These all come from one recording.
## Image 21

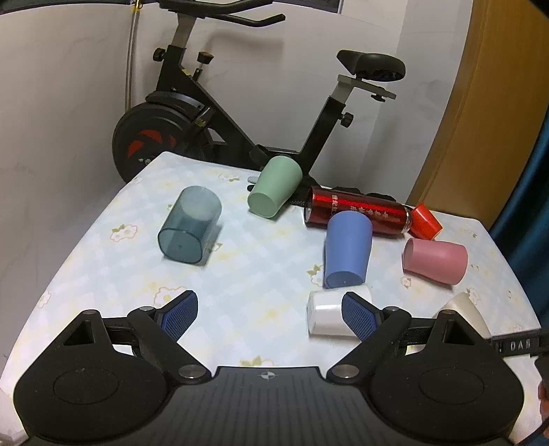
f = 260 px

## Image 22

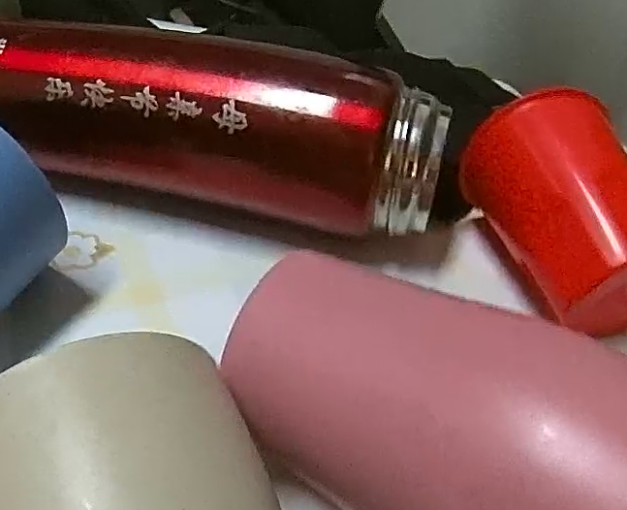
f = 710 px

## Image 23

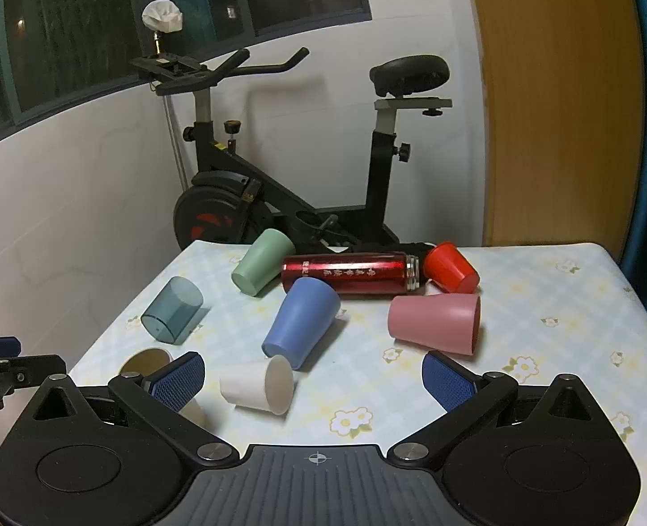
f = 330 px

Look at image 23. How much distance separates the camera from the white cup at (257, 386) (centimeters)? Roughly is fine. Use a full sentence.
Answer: The white cup at (257, 386) appears at a camera distance of 32 centimeters.
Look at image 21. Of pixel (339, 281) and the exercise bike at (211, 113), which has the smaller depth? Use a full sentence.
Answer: From the camera's viewpoint, the closer of pixel (339, 281) and the exercise bike at (211, 113) is pixel (339, 281).
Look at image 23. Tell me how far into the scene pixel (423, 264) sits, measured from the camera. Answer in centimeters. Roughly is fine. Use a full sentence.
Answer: Relative to the camera, pixel (423, 264) sits at a depth of 47 centimeters.
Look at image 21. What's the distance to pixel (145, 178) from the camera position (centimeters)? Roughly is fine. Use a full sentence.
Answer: The depth of pixel (145, 178) is 48 centimeters.
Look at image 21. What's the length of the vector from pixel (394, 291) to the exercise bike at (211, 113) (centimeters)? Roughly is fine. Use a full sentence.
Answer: The 3D distance between pixel (394, 291) and the exercise bike at (211, 113) comes to 79 centimeters.
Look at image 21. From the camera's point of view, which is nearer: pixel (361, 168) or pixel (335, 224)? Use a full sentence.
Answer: Between pixel (335, 224) and pixel (361, 168), the nearer to the camera turns out to be pixel (335, 224).
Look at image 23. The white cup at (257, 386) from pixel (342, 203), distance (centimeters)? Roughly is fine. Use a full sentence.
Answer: The white cup at (257, 386) and pixel (342, 203) are 104 centimeters apart.
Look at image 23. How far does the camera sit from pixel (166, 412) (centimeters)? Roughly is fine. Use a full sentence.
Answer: The camera sees pixel (166, 412) at a depth of 7 centimeters.
